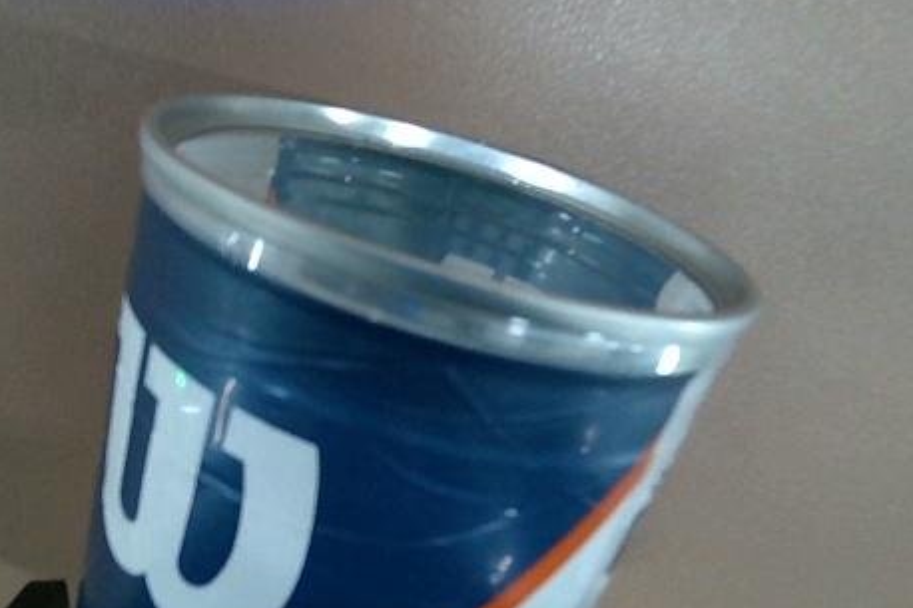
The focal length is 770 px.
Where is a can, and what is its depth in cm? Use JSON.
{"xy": [417, 361], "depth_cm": 7.6}
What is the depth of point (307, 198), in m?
0.125
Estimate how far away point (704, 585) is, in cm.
16.4
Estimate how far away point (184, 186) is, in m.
0.076
